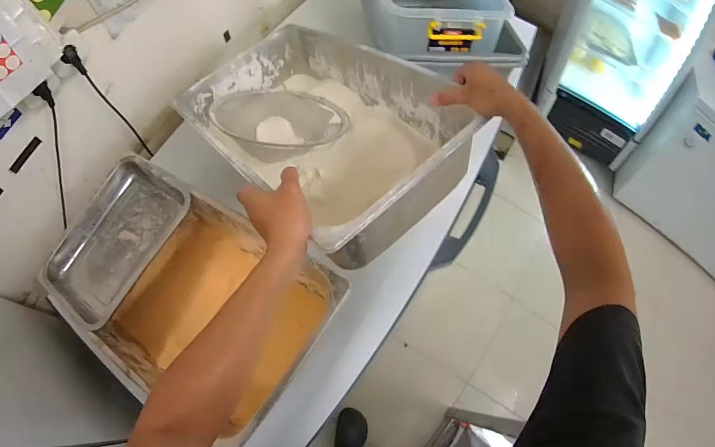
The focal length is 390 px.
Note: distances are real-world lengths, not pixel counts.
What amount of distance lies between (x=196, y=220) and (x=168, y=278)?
0.126 meters

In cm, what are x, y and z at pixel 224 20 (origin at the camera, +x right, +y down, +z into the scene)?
(-33.1, -55.4, 90.8)

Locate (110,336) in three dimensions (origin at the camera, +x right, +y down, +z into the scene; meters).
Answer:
(-0.425, 0.201, 0.563)

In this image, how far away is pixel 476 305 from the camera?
5.111 feet

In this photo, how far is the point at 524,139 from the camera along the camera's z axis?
16.49 inches

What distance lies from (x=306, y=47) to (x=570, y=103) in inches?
56.39

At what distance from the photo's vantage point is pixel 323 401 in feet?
2.105

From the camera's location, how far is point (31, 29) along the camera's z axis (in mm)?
375

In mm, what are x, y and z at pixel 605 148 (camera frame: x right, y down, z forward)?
(1276, -377, 1655)

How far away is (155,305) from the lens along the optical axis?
657 millimetres

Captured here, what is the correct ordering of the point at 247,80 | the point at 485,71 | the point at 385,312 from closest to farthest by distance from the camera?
the point at 485,71
the point at 385,312
the point at 247,80

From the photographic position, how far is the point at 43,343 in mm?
610

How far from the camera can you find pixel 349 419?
133.8 centimetres

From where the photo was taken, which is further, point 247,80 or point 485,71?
point 247,80

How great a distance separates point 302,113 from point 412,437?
4.086ft

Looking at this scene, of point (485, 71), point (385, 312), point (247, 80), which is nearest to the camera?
point (485, 71)

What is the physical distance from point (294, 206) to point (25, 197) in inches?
25.37

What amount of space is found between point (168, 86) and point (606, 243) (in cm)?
94.9

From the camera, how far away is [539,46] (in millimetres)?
1869

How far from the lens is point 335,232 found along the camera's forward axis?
16.65 inches

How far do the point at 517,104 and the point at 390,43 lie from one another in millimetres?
386

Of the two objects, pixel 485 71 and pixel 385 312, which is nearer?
pixel 485 71
